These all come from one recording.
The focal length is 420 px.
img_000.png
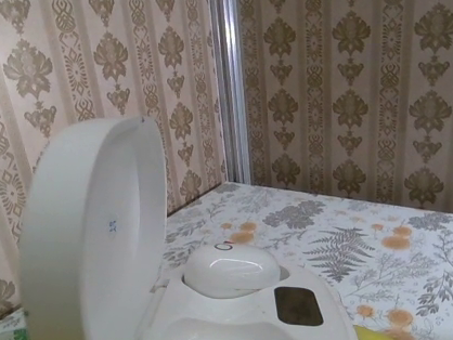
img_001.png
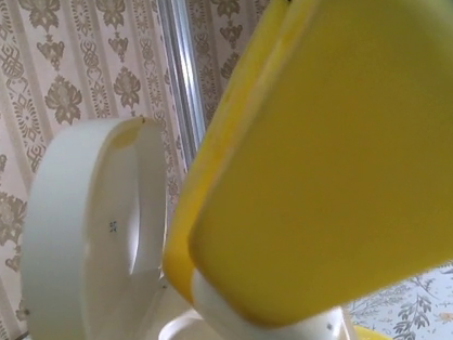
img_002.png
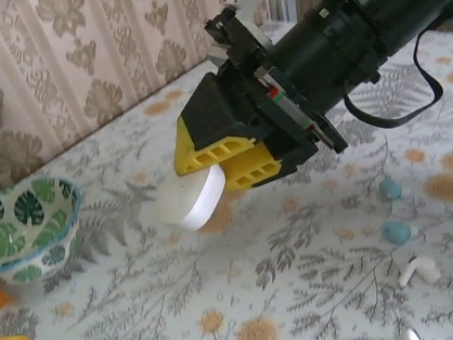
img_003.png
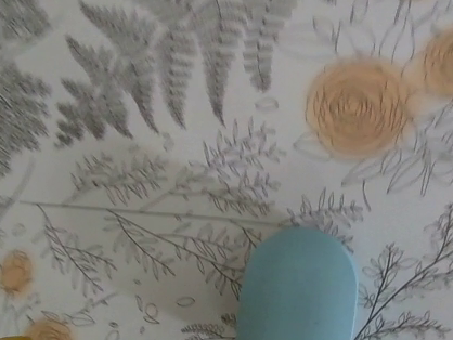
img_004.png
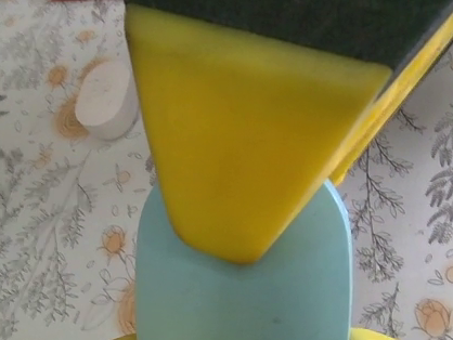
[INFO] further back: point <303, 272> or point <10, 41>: Point <10, 41>
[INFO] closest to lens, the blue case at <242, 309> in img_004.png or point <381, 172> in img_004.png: The blue case at <242, 309> in img_004.png
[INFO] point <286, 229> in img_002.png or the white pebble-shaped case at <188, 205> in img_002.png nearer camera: The white pebble-shaped case at <188, 205> in img_002.png
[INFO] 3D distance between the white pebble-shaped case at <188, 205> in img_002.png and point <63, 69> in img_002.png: 368 mm
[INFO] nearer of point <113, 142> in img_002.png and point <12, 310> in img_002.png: Point <12, 310> in img_002.png
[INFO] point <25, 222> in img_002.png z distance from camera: 429 mm
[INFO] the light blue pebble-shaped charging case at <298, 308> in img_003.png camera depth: 139 mm
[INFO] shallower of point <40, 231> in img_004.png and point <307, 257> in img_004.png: Point <307, 257> in img_004.png
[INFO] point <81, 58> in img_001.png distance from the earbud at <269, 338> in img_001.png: 702 mm
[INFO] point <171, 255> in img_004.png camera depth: 76 mm
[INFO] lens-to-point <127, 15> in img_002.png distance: 624 mm
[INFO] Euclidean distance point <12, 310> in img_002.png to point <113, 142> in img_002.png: 264 mm
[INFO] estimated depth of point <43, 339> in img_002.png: 332 mm
